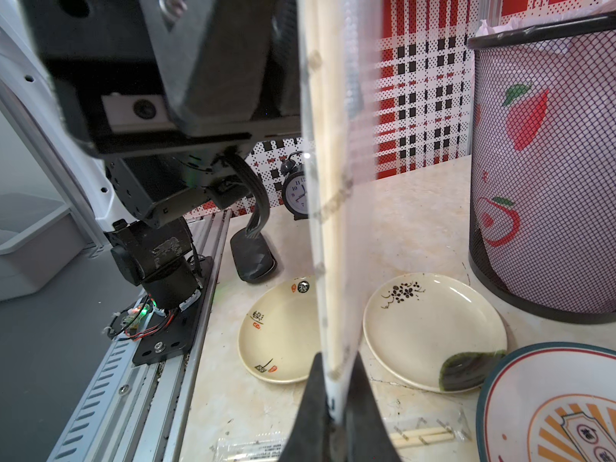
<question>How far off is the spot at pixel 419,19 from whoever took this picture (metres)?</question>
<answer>0.583 m</answer>
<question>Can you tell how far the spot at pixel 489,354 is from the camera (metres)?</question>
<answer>0.251 m</answer>
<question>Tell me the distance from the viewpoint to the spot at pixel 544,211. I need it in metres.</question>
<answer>0.231 m</answer>
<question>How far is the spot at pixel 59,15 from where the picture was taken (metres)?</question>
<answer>0.076 m</answer>
